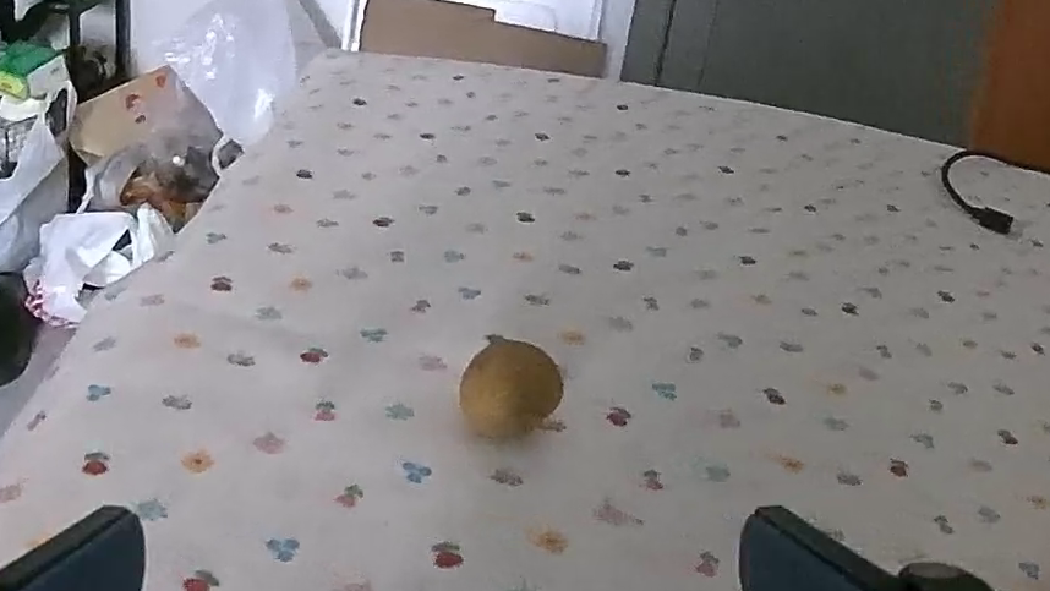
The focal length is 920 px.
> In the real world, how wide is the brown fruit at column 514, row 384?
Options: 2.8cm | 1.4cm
2.8cm
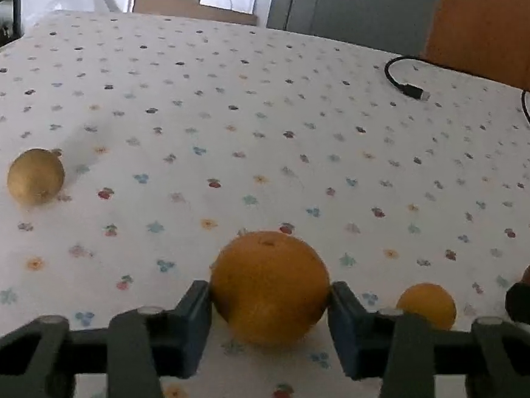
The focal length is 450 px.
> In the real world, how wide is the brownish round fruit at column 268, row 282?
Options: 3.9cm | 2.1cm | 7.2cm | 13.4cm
3.9cm
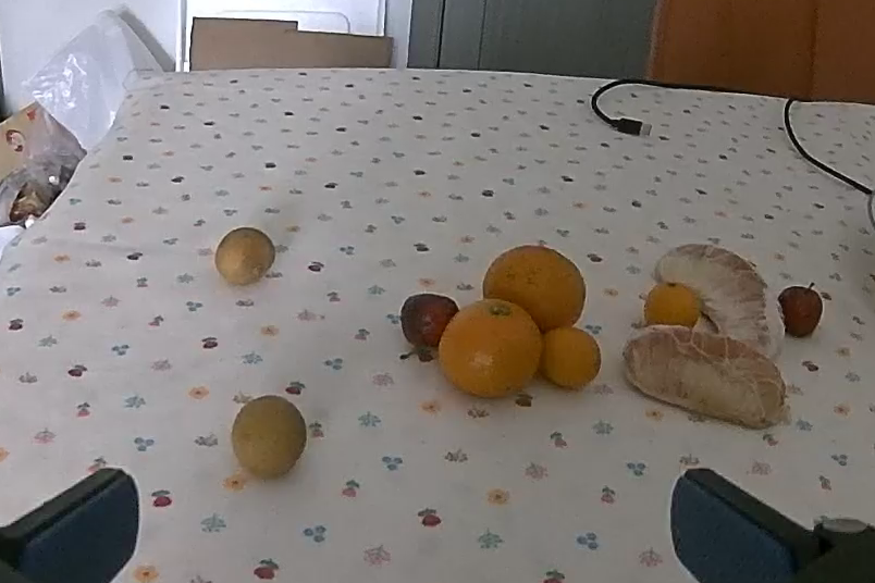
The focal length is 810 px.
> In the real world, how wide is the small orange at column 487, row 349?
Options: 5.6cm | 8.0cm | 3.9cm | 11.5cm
3.9cm
